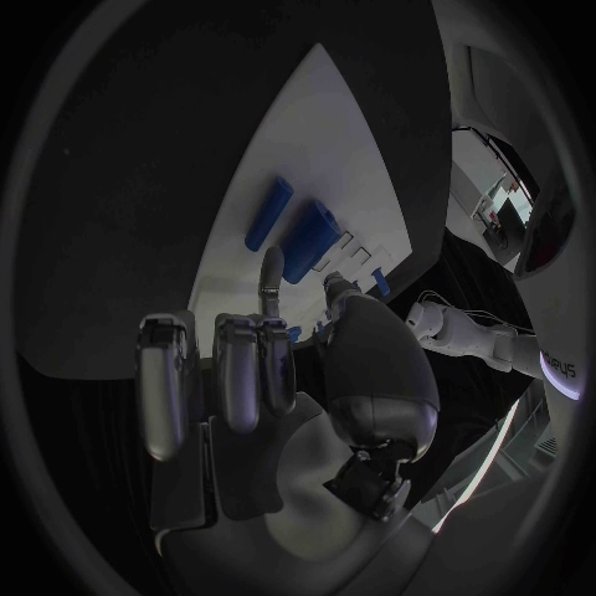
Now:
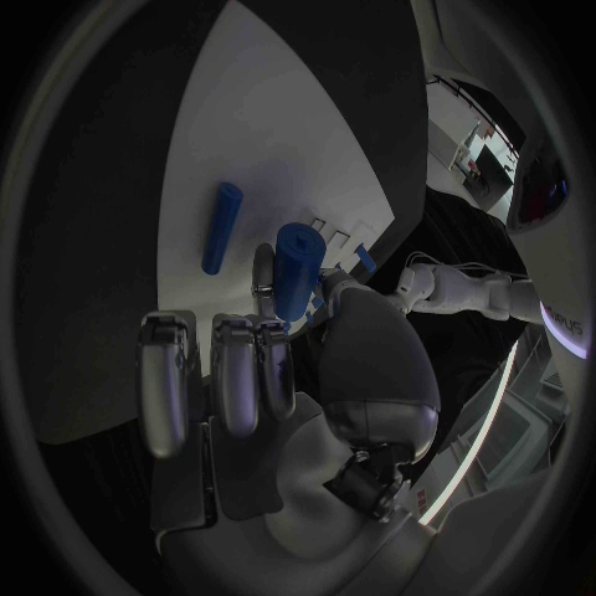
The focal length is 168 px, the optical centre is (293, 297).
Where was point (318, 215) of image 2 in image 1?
[348, 229]
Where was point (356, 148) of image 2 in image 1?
[387, 178]
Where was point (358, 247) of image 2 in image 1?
[376, 270]
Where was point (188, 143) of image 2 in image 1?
[261, 135]
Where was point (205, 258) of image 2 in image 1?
[249, 237]
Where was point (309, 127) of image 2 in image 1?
[353, 151]
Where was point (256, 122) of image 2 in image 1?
[315, 136]
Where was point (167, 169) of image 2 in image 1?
[239, 149]
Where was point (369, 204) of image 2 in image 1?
[391, 231]
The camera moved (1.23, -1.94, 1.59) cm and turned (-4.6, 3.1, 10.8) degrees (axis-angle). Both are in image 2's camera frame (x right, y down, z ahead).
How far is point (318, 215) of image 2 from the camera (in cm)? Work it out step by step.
Same point in image 1: (348, 229)
Lens distortion: too large to triangulate
Estimated depth ≈ 16.2 cm
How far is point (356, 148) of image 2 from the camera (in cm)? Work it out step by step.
Same point in image 1: (387, 178)
Lens distortion: too large to triangulate
Estimated depth ≈ 12.2 cm
